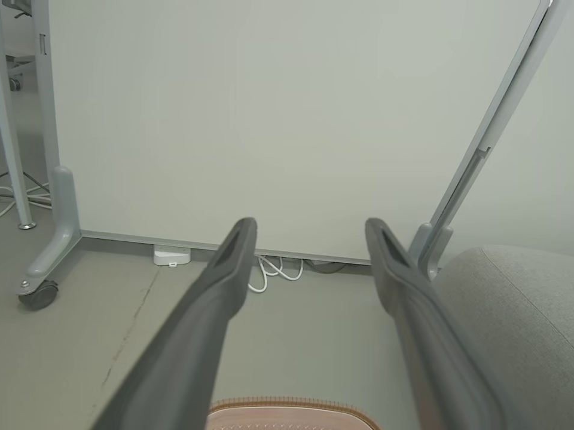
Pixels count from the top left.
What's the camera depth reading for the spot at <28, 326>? 617 mm.
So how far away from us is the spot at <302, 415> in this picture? 433 mm.
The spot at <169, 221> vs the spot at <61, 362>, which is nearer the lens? The spot at <61, 362>.
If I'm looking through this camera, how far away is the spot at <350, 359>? 678 mm.
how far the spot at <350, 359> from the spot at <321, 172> 459 mm.
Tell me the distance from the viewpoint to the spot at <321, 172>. 733 mm.
